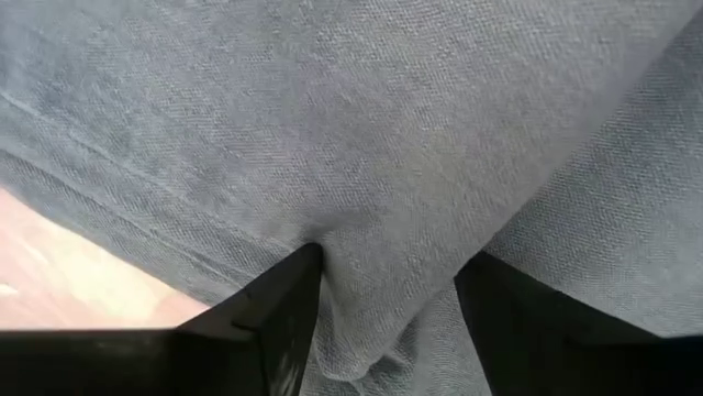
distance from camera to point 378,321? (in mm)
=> 108 mm
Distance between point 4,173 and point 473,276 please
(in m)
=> 0.156 m
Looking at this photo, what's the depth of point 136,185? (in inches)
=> 4.5 in
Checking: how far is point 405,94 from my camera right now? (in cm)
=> 9.4 cm
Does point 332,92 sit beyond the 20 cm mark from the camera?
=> no
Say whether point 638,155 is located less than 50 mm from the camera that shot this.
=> no
